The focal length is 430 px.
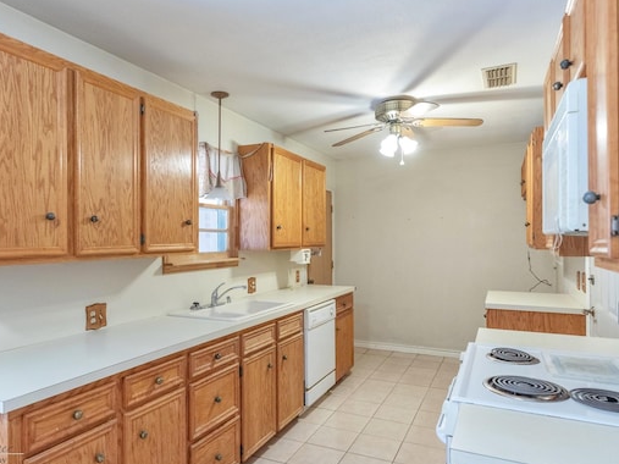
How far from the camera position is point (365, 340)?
542 cm

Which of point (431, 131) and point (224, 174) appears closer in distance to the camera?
point (224, 174)

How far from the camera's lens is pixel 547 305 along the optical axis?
10.8 ft

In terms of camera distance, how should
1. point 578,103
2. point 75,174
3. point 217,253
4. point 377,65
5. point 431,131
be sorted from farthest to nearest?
point 431,131, point 217,253, point 377,65, point 75,174, point 578,103

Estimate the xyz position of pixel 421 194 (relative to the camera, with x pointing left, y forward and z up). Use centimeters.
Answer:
(-132, 513, 44)

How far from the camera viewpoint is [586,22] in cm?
109

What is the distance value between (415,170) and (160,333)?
383cm

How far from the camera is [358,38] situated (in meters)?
2.21

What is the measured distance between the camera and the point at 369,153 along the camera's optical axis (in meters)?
5.06

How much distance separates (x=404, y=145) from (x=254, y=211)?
1251mm

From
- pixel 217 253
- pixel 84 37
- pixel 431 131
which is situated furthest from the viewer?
pixel 431 131

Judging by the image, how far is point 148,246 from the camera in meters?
2.17

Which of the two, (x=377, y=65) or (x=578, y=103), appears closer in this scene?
(x=578, y=103)

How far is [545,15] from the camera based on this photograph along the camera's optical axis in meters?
2.03

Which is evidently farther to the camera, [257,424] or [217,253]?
[217,253]

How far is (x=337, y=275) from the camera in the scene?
5.59m

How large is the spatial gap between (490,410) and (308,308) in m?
2.13

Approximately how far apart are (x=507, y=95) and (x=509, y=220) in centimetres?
198

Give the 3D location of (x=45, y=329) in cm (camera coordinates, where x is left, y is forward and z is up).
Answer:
(124, 194, -46)

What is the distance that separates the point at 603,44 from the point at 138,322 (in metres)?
2.38

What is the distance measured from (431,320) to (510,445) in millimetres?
4142

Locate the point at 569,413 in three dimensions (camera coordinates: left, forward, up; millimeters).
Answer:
(-745, 1262, -522)

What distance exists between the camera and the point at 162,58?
2381 mm
